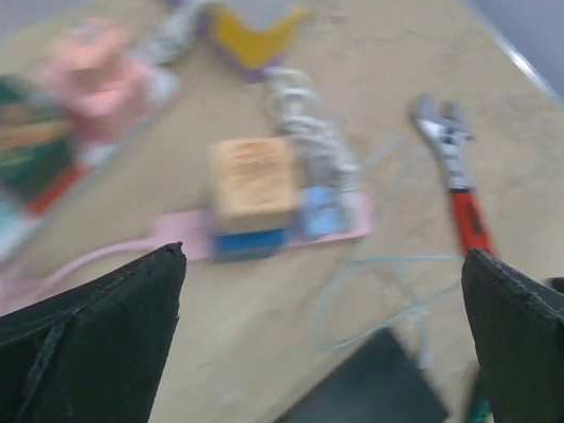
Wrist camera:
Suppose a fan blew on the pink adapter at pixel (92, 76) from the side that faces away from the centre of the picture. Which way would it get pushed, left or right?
right

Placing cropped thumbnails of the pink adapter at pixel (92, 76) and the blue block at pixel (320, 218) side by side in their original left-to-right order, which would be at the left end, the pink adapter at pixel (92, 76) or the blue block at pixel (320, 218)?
the pink adapter

